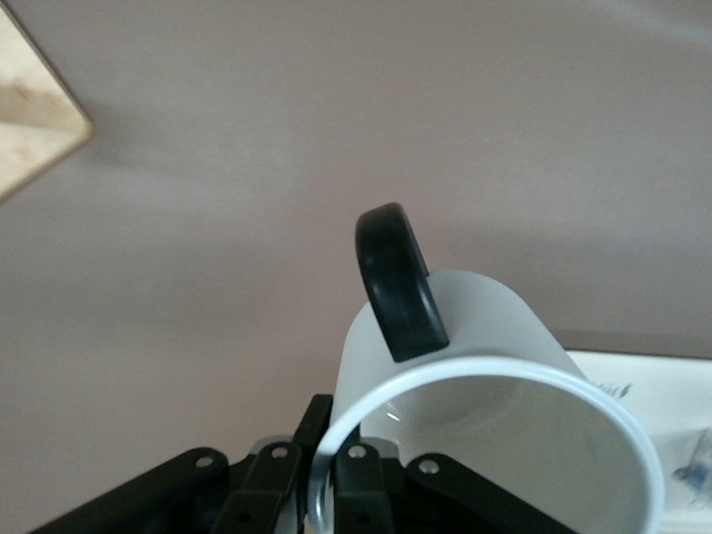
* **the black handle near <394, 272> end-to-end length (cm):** 4
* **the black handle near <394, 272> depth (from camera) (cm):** 11
